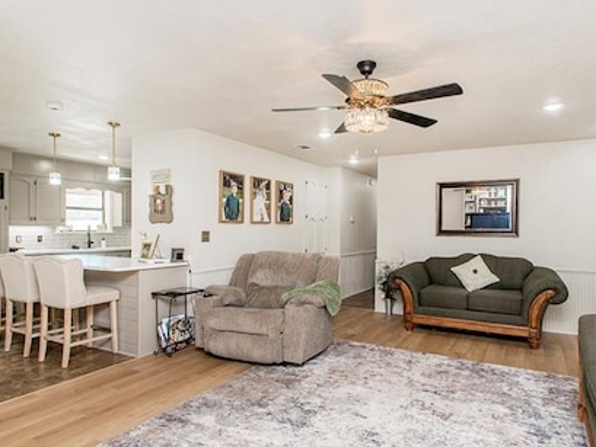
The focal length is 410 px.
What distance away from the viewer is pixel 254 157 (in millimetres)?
5798

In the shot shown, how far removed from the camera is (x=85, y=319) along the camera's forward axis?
4.93 meters

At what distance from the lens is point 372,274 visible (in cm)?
894

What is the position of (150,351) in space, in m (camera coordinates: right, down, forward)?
(-1.53, 1.35, 4.32)

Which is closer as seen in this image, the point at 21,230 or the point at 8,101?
the point at 8,101

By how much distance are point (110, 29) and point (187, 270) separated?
115 inches

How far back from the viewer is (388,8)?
6.96 feet

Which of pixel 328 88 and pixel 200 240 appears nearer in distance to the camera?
pixel 328 88

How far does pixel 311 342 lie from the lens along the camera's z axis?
393cm

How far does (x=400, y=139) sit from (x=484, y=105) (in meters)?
1.56

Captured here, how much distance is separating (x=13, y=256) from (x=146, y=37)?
290cm

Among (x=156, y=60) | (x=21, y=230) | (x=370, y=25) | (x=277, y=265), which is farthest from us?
(x=21, y=230)

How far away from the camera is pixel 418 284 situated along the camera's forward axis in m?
5.32

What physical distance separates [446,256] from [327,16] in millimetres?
4487

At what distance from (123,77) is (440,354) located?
3893 mm

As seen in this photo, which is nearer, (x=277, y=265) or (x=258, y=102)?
(x=258, y=102)

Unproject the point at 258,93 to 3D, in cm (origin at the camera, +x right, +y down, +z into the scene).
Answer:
(-33, -110, 354)

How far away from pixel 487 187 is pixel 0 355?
611 cm

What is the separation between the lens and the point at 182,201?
492 cm

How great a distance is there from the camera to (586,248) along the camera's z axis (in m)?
5.09

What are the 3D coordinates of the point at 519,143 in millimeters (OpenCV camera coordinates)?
(2957, -1060, 5338)

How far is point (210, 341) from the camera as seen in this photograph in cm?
408

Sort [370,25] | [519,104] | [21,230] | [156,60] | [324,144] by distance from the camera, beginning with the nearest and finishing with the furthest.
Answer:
[370,25]
[156,60]
[519,104]
[324,144]
[21,230]
